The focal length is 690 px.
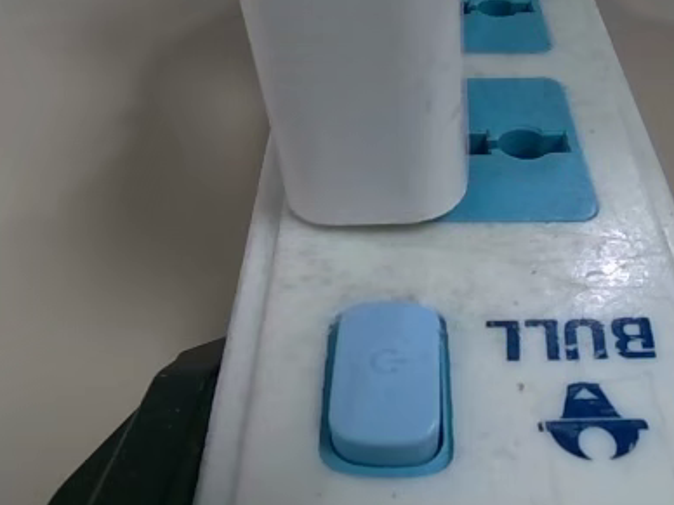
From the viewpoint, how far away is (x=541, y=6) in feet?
0.41

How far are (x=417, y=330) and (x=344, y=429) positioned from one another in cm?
1.4

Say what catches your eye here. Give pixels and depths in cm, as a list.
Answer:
- rounded blue switch (386, 387): 6.7 cm
- strip (495, 380): 7.0 cm

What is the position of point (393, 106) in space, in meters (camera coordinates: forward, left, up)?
(0.074, -0.006, 0.016)

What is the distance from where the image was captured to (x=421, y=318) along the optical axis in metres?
0.07

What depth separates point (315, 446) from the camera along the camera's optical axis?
0.218 feet

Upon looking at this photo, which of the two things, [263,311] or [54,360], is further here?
[54,360]

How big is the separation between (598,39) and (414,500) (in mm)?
92

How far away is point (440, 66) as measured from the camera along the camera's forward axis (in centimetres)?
7.3

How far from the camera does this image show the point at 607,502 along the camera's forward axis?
0.06 meters

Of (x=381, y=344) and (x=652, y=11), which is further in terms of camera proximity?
(x=652, y=11)

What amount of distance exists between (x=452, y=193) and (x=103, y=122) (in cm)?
11.7

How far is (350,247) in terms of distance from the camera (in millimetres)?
84

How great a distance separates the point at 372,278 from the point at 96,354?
0.06m

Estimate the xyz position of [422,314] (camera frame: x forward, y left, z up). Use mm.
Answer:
(73, -9, -7)

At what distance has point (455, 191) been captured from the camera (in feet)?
0.28

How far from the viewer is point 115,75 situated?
0.19 meters

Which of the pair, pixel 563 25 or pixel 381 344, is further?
pixel 563 25
